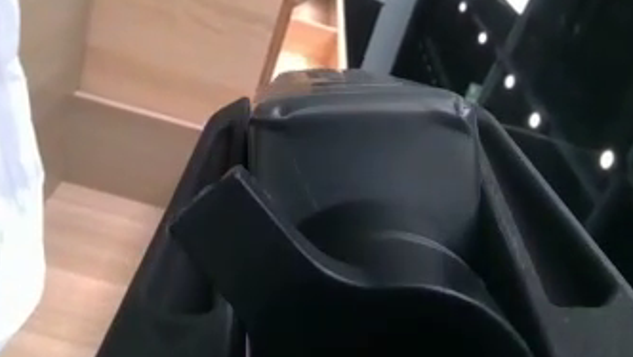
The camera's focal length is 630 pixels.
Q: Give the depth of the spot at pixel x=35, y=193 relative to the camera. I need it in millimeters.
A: 499 millimeters.
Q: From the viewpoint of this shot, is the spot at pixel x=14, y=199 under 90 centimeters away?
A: Yes.
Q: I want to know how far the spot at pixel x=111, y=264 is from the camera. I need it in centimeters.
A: 78.0 centimeters.
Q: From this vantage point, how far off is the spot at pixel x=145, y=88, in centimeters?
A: 85.0 centimeters.
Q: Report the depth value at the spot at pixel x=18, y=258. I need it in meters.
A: 0.471 meters.
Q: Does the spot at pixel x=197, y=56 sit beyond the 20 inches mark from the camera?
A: Yes.
